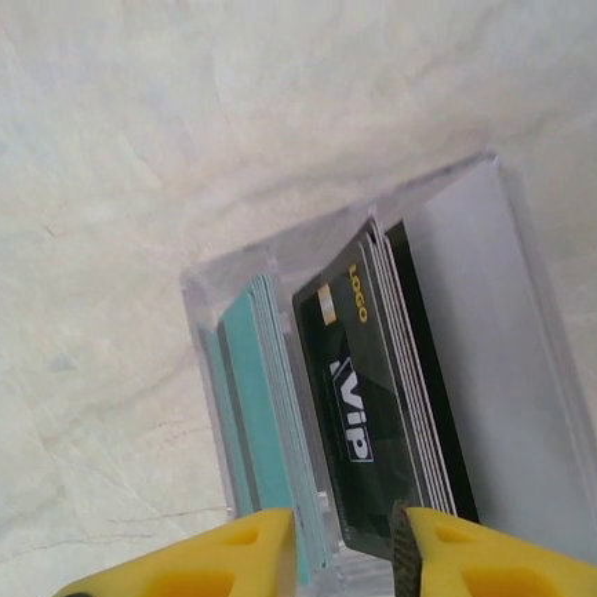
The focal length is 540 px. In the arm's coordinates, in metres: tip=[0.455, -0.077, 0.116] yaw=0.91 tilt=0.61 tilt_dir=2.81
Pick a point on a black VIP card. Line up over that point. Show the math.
Black VIP card: at (359, 406)
Where the gripper would land: (388, 489)
Error right in the picture ≈ -0.009 m
Error up in the picture ≈ 0.021 m
Picture right, in the arm's axes = (cos(yaw), sin(yaw)) = (cos(0.91), sin(0.91)) = (0.614, 0.790)
Picture up, in the arm's axes = (-sin(yaw), cos(yaw)) = (-0.790, 0.614)
Move = error right × picture right + error up × picture up = -0.009 × (0.614, 0.790) + 0.021 × (-0.790, 0.614) = (-0.022, 0.006) m
New position = tip + move = (0.455, -0.077) + (-0.022, 0.006) = (0.433, -0.071) m
Distance to move = √((-0.022)² + 0.006²) = 0.023 m
Lined up before moving (within 0.02 m)? 0.023 ≥ 0.02, so no
